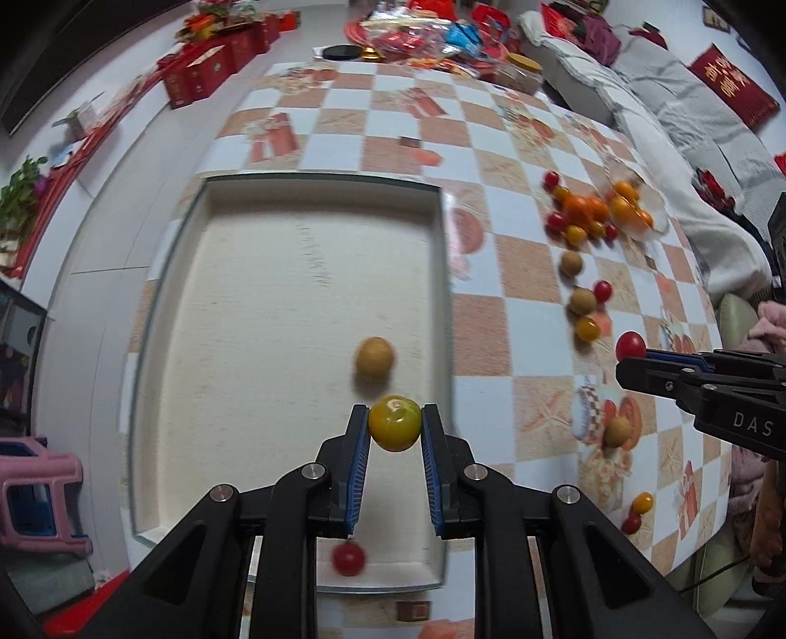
Between the shallow beige tray and the red cherry tomato @ [349, 559], the one more in the foreground is the red cherry tomato.
Given the tan longan and the yellow cherry tomato @ [395, 429], the farther one from the lens is the tan longan.
Measured point to point, the tan longan @ [375, 358] and the red cherry tomato @ [349, 559] are 13 centimeters apart.
